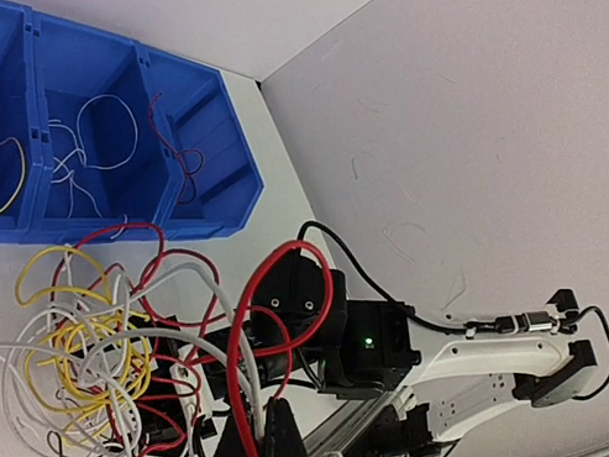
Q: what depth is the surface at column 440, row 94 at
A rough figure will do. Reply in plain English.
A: Its depth is about 77 cm.
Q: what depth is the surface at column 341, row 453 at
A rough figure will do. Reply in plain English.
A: Its depth is about 60 cm.
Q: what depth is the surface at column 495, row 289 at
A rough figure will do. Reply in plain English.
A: Its depth is about 74 cm.
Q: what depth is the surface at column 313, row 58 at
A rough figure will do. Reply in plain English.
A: Its depth is about 90 cm.
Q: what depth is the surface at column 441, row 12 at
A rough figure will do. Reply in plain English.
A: Its depth is about 74 cm.
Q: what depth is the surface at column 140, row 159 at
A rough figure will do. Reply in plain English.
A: Its depth is about 44 cm.
